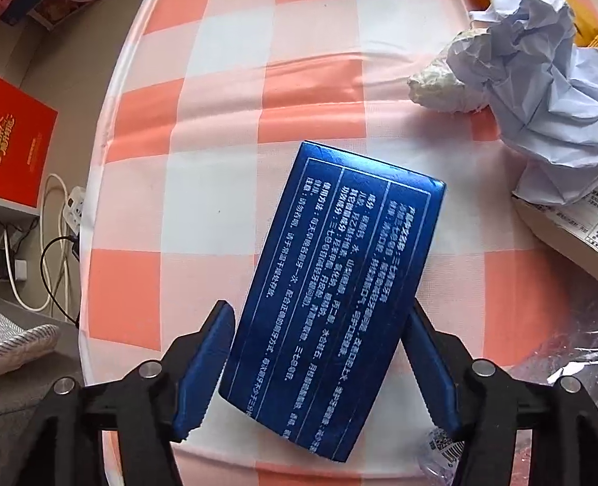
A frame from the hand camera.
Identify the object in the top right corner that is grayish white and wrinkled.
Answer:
It is a crumpled piece of paper.
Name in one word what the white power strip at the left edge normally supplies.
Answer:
Electricity
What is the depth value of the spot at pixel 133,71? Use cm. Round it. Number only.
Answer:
19
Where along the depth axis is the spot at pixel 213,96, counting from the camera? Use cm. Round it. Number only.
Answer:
17
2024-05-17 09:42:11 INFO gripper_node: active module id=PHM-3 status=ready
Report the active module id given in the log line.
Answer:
PHM-3
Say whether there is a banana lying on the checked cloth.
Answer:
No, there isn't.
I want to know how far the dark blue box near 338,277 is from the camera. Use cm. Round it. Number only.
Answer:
11
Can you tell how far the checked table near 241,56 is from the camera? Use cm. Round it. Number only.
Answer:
17
